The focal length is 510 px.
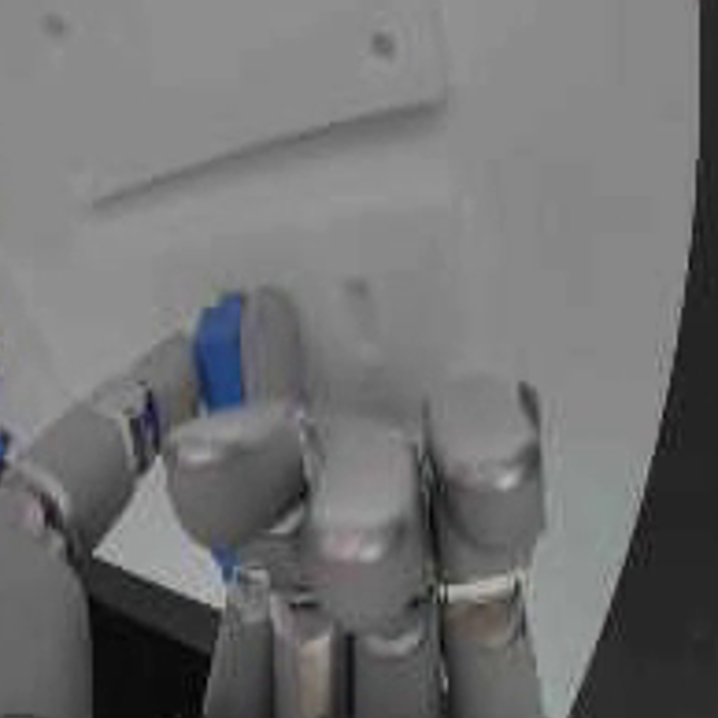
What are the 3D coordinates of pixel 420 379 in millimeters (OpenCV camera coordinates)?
(16, 4, 138)

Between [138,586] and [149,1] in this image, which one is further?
[138,586]

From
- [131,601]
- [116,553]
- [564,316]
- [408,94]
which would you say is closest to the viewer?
[408,94]

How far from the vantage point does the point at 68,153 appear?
5.12 inches

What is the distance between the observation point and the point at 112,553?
32.5cm

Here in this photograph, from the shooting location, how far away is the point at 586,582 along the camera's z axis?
0.169 meters

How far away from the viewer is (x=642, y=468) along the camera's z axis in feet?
0.454

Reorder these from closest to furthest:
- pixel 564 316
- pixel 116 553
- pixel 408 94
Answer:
pixel 408 94 < pixel 564 316 < pixel 116 553

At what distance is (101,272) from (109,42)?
7.5cm

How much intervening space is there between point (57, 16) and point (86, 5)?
1.1 centimetres

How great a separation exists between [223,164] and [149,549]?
0.239m

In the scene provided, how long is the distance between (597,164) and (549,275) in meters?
0.024

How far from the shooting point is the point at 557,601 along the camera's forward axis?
18.0 cm

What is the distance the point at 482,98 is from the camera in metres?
0.104

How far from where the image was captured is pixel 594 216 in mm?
109

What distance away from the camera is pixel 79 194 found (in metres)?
0.137

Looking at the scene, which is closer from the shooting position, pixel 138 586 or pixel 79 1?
pixel 79 1

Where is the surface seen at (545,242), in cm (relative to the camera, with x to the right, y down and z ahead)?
(4.3, -2.2, 11.6)

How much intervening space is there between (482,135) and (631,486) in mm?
91

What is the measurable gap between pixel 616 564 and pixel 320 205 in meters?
0.132

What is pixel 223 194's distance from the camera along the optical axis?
134mm

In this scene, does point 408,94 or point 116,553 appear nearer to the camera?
point 408,94

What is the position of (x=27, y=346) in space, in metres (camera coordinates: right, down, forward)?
(-0.145, -0.009, 0.192)
